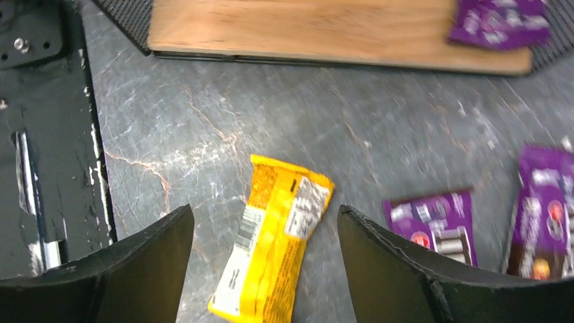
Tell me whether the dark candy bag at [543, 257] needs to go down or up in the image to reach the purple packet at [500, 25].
up
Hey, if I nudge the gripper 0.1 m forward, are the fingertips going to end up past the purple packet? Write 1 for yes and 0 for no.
0
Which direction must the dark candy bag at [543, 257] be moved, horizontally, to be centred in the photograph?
left
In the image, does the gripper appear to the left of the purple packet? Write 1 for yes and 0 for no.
1
